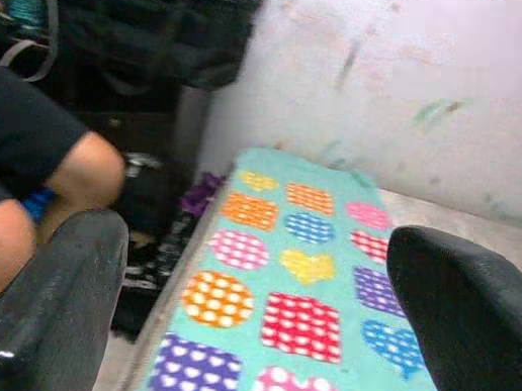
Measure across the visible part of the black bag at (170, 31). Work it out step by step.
Actual span ≈ 43.7 cm
Endpoints: (62, 31), (250, 31)
Span in the image = 250 - 62 = 188 px
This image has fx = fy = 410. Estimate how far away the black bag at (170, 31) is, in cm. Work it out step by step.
Distance = focal length × actual span / span in the image = 410 × 43.7 / 188 = 95.3 cm
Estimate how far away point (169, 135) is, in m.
1.05
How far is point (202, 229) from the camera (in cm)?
91.5
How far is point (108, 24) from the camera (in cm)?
92.2
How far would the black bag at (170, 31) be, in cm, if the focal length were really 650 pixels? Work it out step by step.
Distance = focal length × actual span / span in the image = 650 × 43.7 / 188 = 151.1 cm
